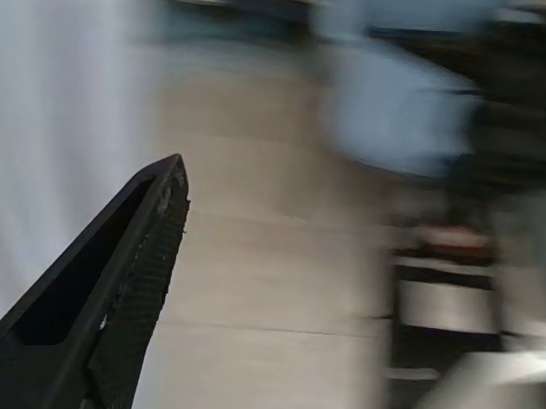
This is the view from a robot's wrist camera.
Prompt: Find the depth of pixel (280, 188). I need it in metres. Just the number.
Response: 1.78

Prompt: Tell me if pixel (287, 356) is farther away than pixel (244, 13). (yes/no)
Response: No

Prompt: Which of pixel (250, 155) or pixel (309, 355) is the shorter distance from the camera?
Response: pixel (309, 355)

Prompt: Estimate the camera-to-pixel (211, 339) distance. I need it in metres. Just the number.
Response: 1.41

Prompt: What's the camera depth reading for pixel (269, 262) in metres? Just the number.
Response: 1.59

